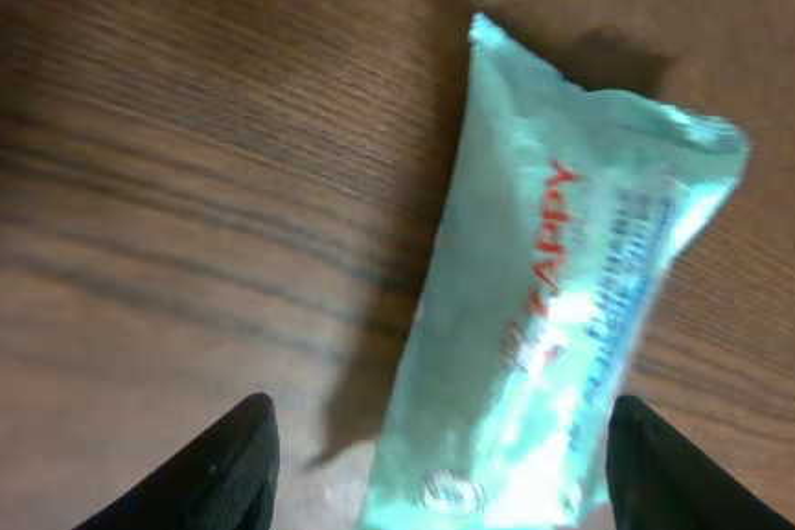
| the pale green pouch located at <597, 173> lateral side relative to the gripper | right |
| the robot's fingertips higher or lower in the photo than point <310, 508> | higher |
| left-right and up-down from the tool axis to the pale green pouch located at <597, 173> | right: 1.2in, then up: 1.2in |
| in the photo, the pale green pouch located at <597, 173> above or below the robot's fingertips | above |
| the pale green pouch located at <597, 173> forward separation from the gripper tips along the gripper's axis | 1.4in |
